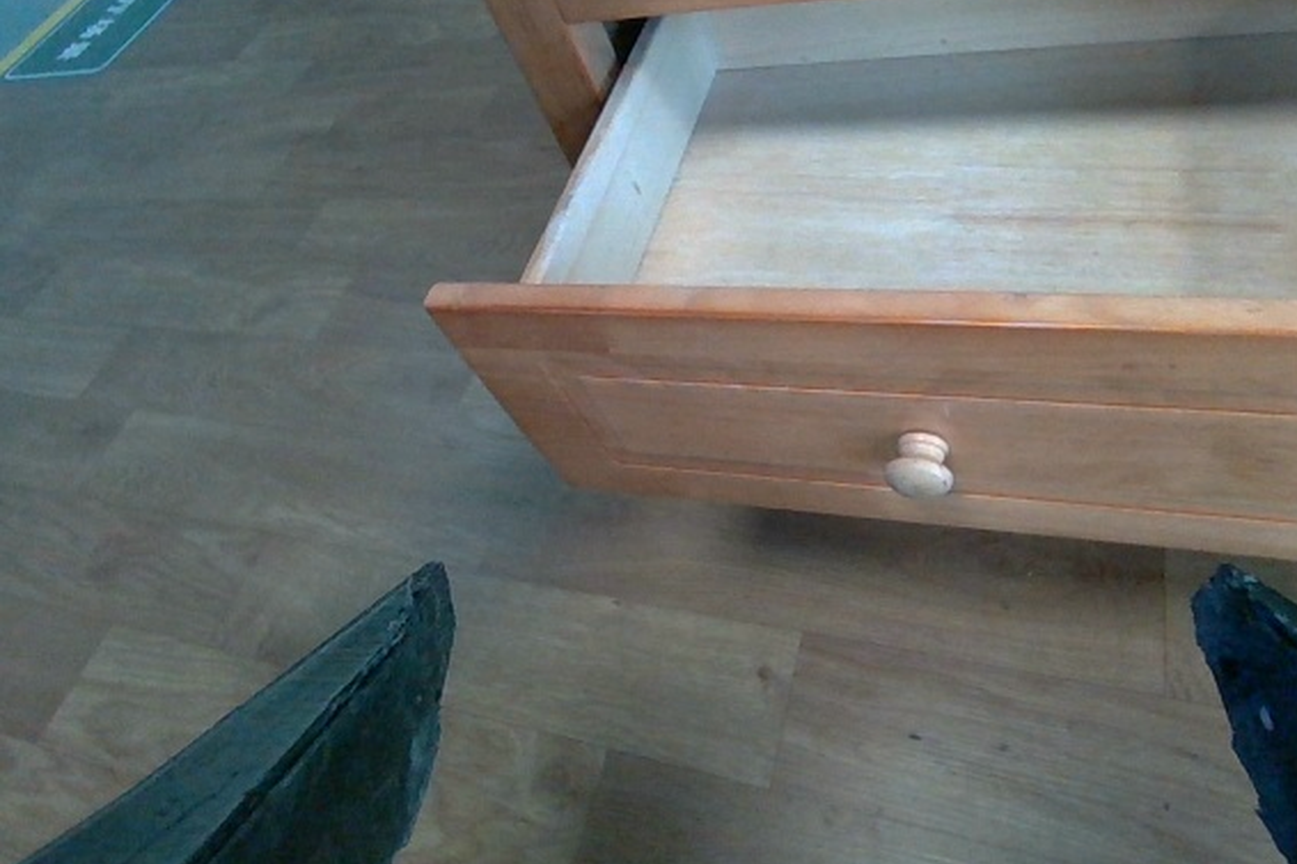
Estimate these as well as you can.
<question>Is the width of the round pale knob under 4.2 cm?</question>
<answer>yes</answer>
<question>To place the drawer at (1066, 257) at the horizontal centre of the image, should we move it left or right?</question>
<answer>left</answer>
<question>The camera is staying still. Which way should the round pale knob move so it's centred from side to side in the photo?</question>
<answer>left</answer>
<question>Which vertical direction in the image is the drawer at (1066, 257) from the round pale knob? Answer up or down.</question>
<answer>up</answer>
